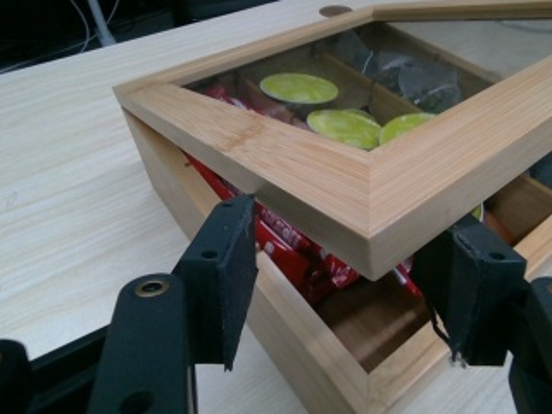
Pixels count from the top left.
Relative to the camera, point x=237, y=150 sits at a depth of 131 mm.
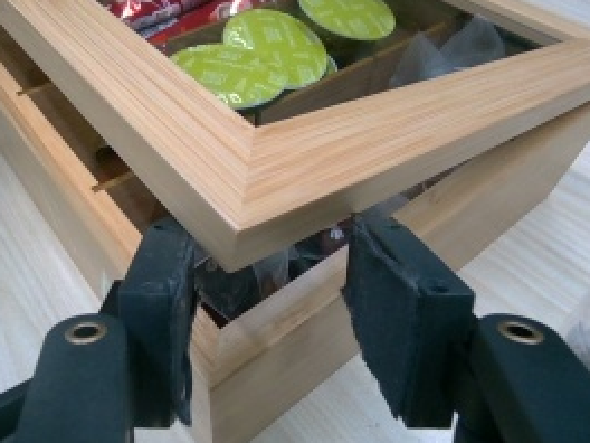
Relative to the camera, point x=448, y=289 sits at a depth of 74 mm.
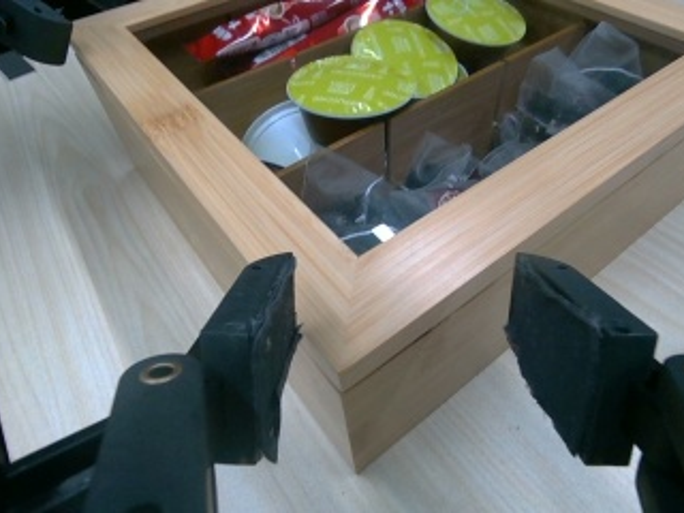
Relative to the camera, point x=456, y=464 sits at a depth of 170 mm.
